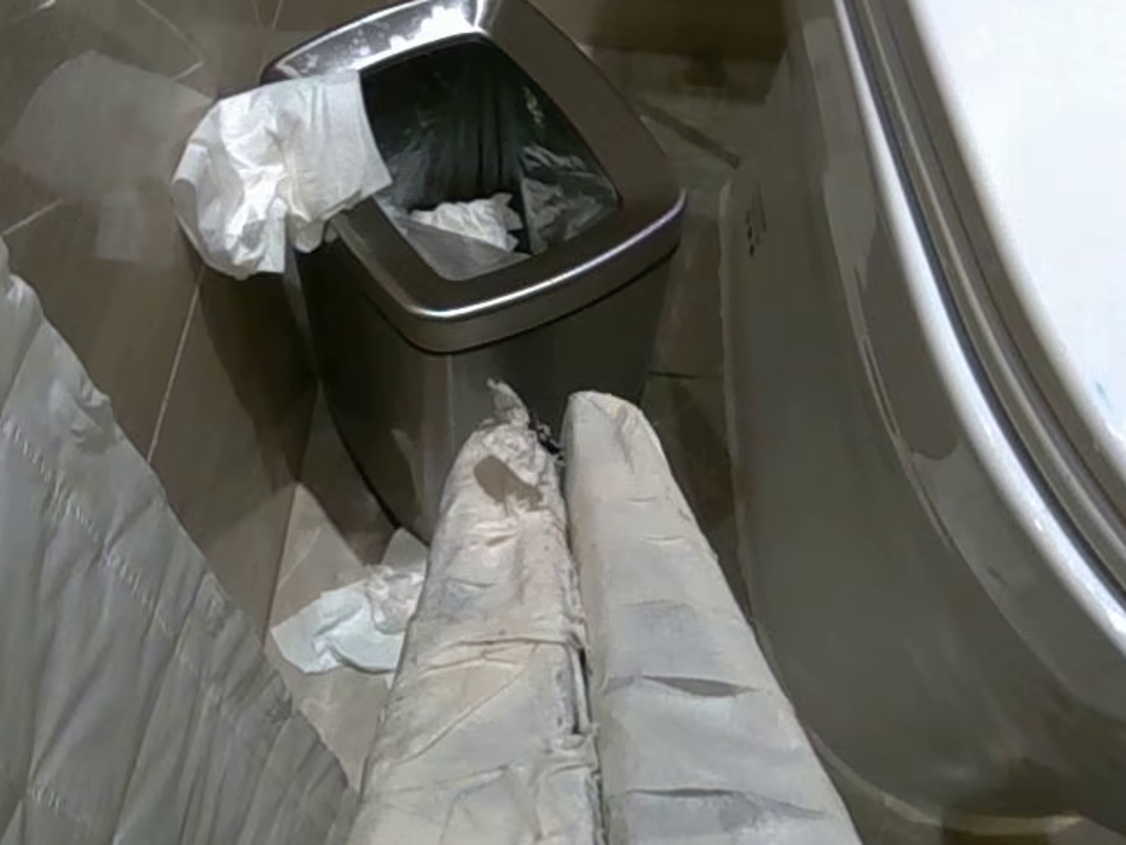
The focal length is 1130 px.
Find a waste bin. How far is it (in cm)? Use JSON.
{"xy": [449, 312], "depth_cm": 56.7}
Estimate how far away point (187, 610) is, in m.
0.30
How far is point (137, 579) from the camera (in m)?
0.26
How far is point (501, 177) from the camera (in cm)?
74.4
